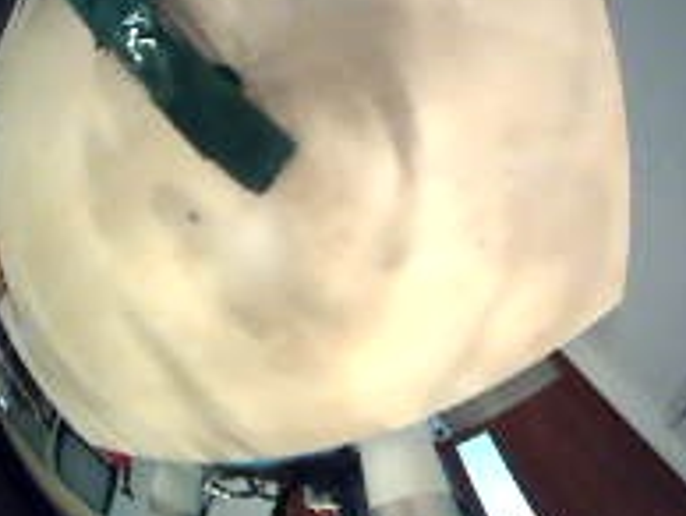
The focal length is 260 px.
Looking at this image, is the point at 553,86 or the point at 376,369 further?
the point at 376,369

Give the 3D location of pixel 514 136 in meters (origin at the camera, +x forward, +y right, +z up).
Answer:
(0.134, 0.108, 0.078)

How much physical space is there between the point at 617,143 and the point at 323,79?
0.242 meters

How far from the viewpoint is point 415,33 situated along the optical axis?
10.9 centimetres

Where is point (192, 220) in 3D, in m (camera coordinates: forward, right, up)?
(0.164, -0.096, 0.019)

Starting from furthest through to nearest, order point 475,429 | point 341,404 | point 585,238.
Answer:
point 475,429
point 341,404
point 585,238

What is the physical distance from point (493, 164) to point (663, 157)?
69.3 cm

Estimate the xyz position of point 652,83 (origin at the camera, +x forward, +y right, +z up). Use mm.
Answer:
(227, 669, 372)

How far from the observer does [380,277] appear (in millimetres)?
182

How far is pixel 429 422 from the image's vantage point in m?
0.347

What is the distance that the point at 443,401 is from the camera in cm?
25.8

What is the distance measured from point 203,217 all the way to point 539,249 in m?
0.243

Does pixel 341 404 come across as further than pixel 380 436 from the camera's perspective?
No

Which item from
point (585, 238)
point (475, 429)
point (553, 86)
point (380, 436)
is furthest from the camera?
point (475, 429)

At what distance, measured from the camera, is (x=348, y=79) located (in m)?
0.124

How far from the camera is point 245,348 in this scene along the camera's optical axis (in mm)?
212

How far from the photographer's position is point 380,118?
0.439 feet

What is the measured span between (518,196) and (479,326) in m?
0.118

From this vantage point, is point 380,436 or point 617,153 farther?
point 380,436

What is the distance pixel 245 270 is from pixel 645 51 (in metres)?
0.829

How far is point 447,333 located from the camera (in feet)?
0.689

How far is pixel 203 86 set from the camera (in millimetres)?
110

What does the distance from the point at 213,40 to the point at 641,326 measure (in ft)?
4.273
